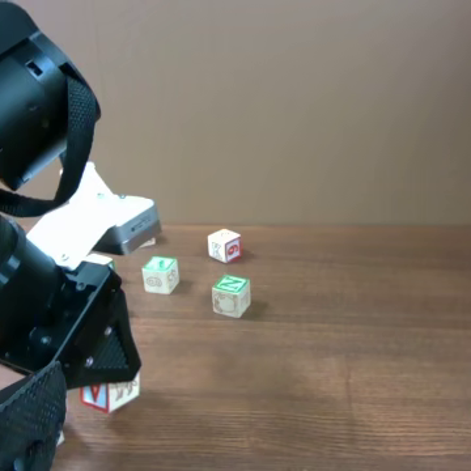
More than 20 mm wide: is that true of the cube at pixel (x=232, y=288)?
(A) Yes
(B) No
(A)
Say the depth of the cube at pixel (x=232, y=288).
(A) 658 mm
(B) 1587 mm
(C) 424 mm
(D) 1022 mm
(C)
